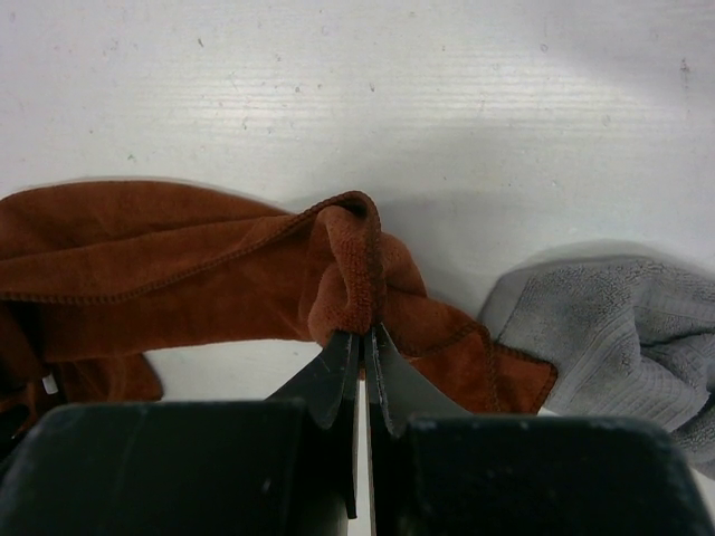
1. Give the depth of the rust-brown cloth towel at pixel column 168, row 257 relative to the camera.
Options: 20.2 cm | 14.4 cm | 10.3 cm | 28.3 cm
28.3 cm
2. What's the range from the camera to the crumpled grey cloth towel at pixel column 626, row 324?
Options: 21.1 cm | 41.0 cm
21.1 cm
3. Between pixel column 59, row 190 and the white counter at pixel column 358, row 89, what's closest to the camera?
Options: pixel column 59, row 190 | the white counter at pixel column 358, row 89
the white counter at pixel column 358, row 89
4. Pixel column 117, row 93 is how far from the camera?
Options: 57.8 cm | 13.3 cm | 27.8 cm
27.8 cm
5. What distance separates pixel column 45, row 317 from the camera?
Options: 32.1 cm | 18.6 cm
32.1 cm
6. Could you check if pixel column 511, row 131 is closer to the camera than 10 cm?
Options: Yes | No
No
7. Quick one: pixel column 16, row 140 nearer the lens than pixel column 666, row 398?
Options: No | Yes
No
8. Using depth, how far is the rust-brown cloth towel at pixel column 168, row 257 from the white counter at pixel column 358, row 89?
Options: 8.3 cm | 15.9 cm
15.9 cm
